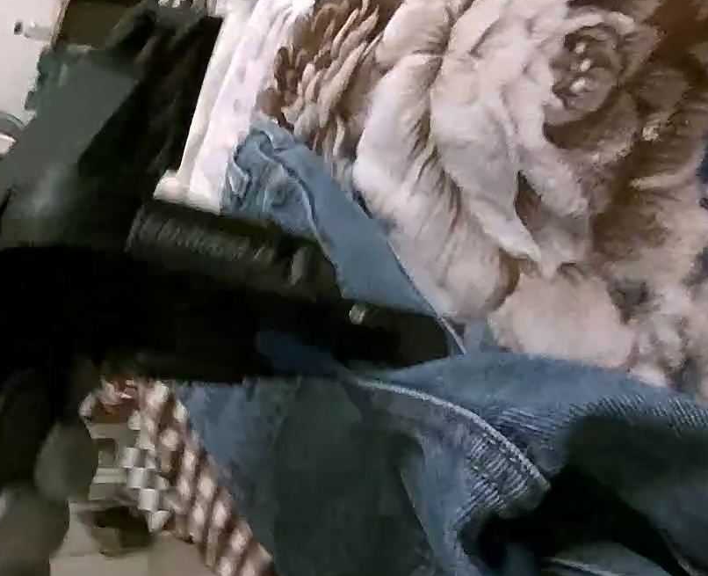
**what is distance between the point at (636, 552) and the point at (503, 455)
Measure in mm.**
33

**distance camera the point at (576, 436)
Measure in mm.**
83

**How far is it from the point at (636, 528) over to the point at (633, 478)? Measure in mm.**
11

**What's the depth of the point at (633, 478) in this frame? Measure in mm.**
82

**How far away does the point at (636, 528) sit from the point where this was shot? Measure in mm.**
83

